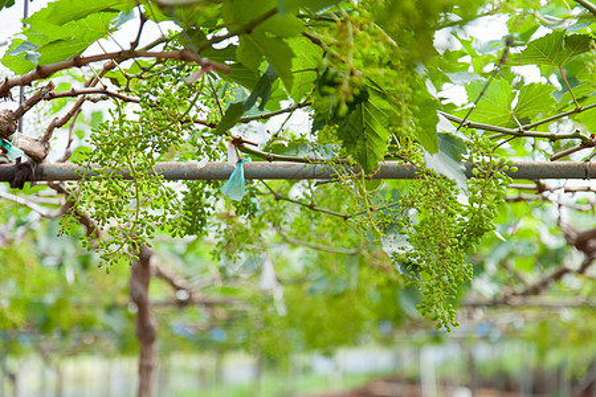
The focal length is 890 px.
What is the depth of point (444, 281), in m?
1.179
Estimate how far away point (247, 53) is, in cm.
106.3
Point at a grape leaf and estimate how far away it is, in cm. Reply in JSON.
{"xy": [367, 131], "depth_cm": 119.7}
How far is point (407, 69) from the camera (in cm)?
98.2
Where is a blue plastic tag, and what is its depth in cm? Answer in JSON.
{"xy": [236, 183], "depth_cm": 129.3}
